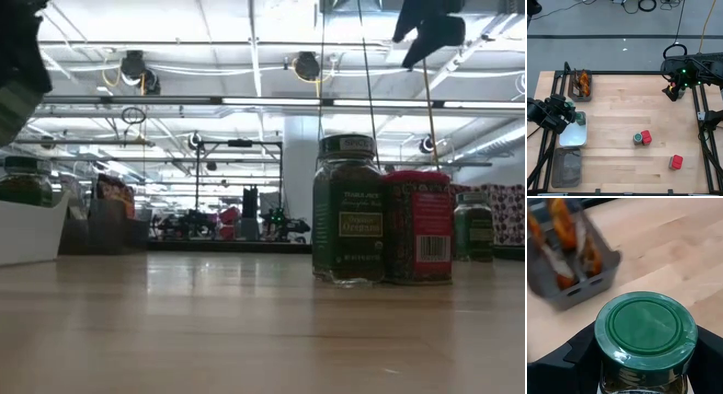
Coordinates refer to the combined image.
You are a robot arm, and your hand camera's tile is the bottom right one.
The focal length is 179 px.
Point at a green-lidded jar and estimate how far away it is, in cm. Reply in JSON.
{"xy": [645, 340], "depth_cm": 7.5}
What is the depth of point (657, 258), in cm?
36.4
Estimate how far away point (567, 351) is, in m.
0.064
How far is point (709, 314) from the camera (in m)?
0.327
